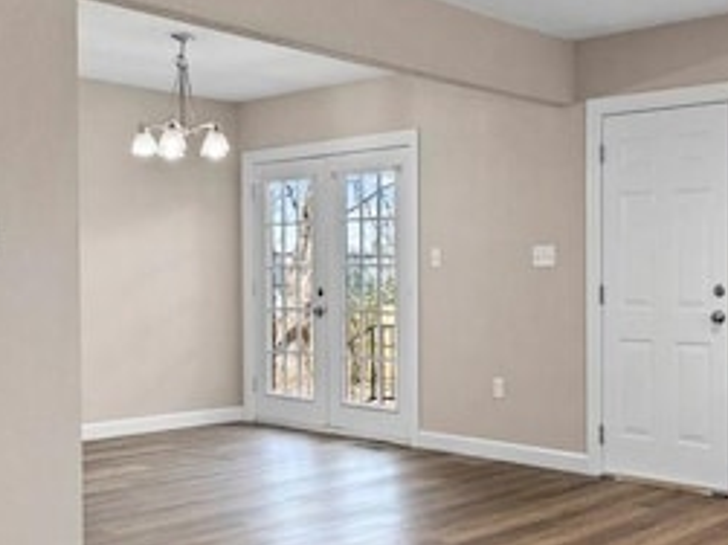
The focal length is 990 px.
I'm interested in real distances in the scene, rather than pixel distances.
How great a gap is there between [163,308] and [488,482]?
3.49 metres

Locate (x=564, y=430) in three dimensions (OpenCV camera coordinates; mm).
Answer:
(1176, 933, 5743)

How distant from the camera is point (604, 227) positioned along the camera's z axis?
5.50 meters

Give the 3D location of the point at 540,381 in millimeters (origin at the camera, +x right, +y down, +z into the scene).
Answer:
(1061, 654, 5882)

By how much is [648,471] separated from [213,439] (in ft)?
11.1

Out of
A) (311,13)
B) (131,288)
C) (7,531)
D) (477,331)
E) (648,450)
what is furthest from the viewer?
(131,288)

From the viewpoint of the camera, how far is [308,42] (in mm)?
4358

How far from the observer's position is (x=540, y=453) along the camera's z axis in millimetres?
5864

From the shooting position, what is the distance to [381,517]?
4787mm

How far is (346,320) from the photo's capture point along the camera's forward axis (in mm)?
7564

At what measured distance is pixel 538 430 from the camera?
590cm

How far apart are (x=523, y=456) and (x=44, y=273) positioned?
325cm

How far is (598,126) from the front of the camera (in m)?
5.52

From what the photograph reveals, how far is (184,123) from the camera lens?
8.01m

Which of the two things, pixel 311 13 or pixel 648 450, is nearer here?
pixel 311 13

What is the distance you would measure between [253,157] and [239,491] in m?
3.50

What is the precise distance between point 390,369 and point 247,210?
2062 mm

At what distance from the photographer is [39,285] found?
3.67 metres

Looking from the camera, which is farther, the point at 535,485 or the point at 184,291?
the point at 184,291

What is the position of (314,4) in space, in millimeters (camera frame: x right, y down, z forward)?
(-183, -1127, 4351)

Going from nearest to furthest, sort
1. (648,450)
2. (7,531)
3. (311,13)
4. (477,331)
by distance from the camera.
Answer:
(7,531) → (311,13) → (648,450) → (477,331)

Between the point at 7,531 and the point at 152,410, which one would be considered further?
the point at 152,410

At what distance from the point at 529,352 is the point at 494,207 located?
0.95m
